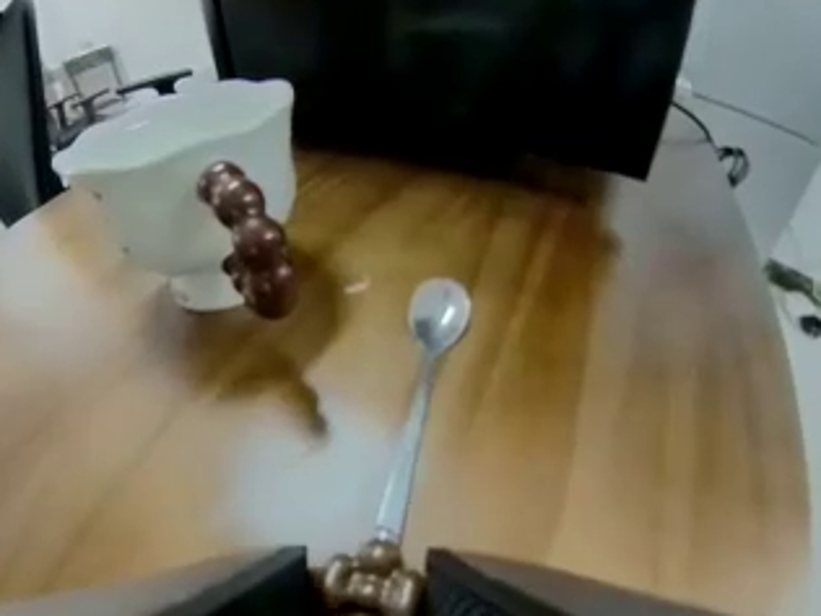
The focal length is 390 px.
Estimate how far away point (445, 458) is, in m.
0.131
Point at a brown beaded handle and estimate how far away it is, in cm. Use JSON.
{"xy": [258, 266], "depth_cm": 11.4}
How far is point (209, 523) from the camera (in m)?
0.120
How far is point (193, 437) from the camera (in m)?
0.142
